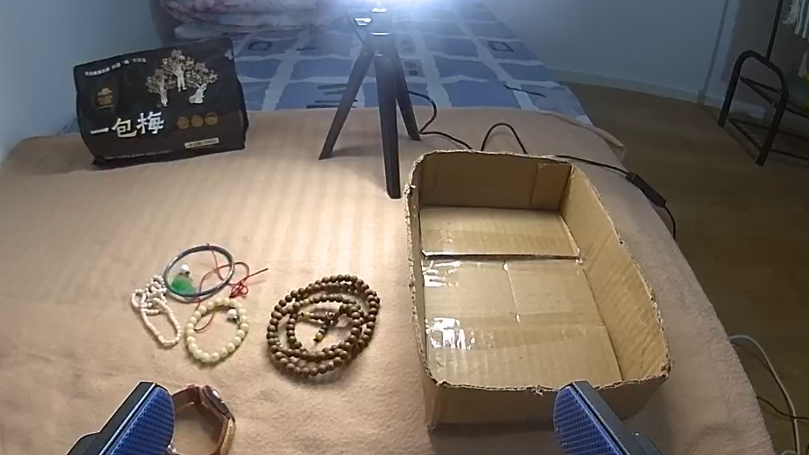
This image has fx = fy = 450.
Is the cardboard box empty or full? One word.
Empty
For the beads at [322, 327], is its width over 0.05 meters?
Yes.
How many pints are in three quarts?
Six pints
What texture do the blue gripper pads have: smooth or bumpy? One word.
Bumpy
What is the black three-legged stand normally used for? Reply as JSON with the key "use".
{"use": "holding up a light or camera"}
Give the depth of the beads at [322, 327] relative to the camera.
0.353 meters.
